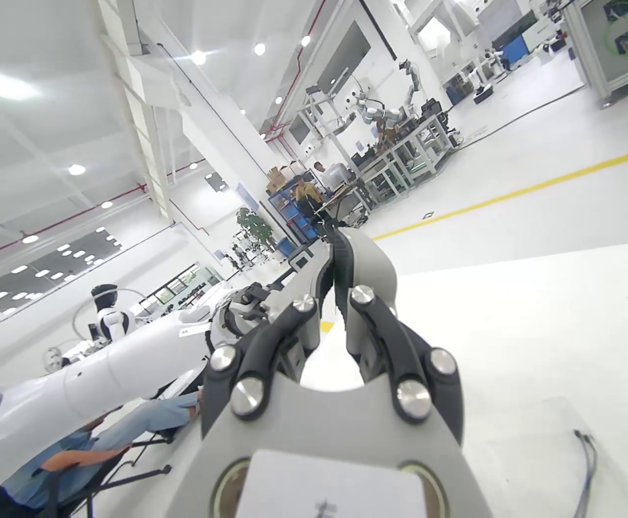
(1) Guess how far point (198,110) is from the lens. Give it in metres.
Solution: It's about 4.481 metres away.
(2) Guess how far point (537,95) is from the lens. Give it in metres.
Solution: It's about 3.354 metres away.
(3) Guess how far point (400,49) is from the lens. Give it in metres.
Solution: It's about 5.179 metres away.
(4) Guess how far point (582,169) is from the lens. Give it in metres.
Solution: It's about 1.516 metres away.
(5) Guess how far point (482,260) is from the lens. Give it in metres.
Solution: It's about 1.453 metres away.
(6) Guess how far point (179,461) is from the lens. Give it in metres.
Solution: It's about 1.804 metres away.
